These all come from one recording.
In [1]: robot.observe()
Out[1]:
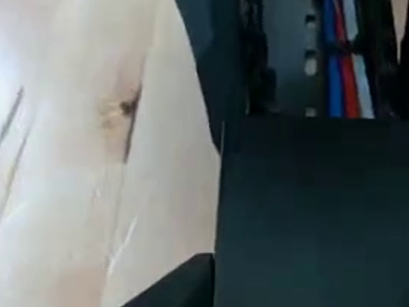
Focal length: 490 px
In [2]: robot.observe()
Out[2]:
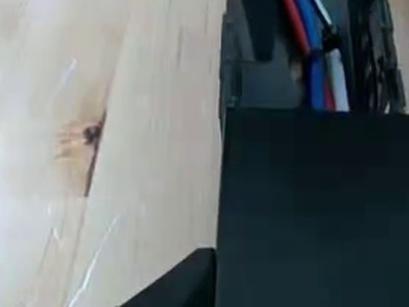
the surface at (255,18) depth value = 11.3 centimetres
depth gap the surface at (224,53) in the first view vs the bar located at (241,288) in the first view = 3.2 centimetres
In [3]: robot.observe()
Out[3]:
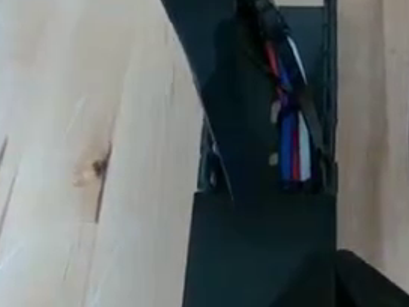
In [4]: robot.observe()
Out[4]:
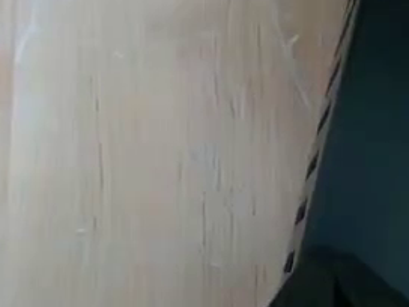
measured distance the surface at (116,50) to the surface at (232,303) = 9.1 centimetres
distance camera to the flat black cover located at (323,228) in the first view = 10.2 centimetres
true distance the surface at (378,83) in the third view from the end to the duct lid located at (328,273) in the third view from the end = 7.2 centimetres
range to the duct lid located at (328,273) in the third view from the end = 9.4 centimetres
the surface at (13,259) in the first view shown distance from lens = 17.9 centimetres
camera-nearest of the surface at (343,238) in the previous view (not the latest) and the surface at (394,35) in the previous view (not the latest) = the surface at (343,238) in the previous view (not the latest)
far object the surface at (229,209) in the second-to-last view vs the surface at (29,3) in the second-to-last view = the surface at (29,3) in the second-to-last view
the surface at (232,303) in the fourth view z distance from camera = 14.9 centimetres
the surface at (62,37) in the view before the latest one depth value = 28.1 centimetres
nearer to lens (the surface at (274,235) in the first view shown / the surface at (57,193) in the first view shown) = the surface at (274,235) in the first view shown
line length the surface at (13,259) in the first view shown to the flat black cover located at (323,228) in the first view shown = 12.1 centimetres
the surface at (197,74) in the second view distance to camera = 20.2 centimetres
